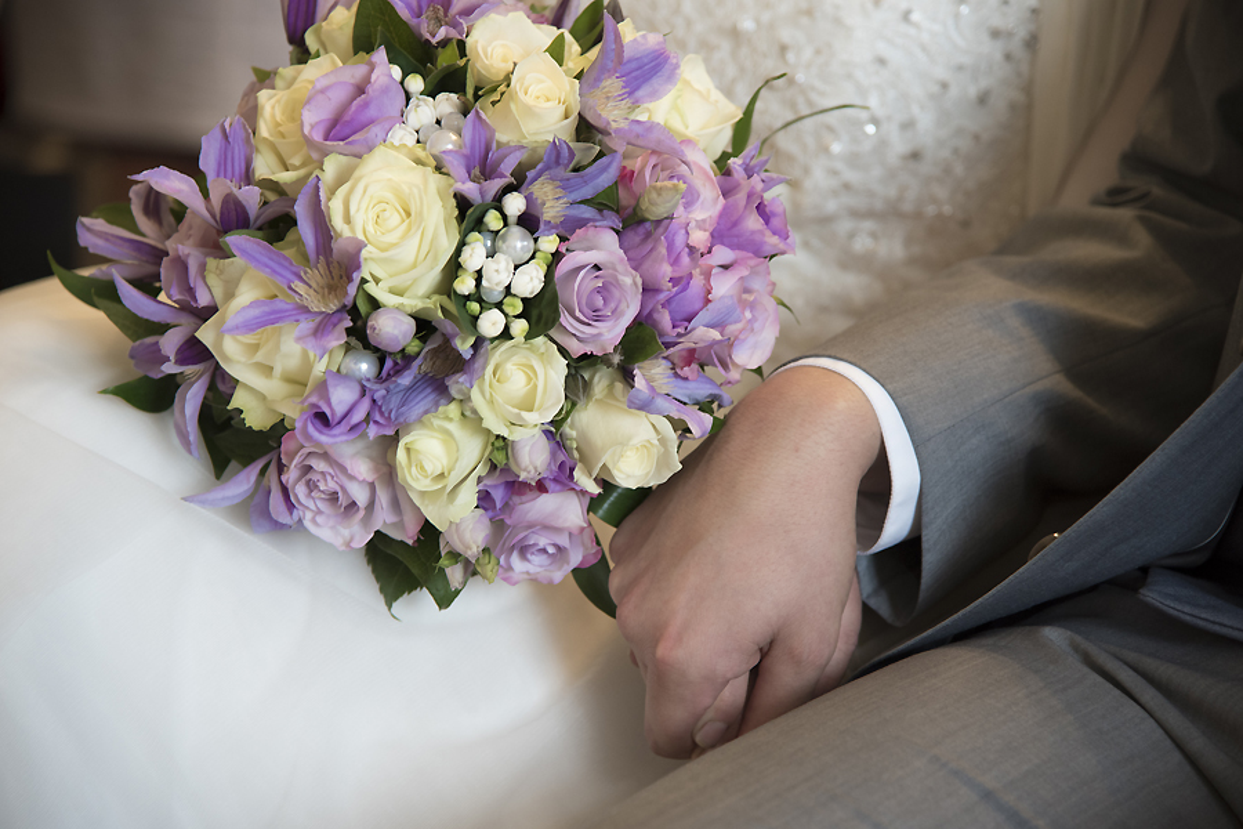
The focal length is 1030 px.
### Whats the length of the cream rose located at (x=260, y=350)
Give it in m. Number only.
0.060

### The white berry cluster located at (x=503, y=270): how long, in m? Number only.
0.048

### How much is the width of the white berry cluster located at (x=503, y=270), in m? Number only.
0.029

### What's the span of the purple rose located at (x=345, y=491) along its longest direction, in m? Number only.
0.056

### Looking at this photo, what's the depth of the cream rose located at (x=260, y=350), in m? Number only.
0.343

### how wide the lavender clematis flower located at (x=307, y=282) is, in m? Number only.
0.052

